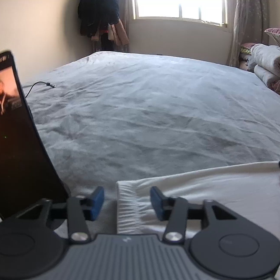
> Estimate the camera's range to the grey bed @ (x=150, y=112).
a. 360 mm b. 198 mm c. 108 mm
a
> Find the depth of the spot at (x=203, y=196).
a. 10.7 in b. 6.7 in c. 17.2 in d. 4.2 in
b
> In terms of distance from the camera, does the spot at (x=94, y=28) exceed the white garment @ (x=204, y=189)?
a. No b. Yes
b
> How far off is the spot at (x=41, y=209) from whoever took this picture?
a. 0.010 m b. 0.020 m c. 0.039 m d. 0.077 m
d
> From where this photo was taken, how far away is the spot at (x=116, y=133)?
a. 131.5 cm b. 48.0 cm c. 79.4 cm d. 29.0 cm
d
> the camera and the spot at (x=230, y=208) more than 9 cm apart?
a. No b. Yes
b
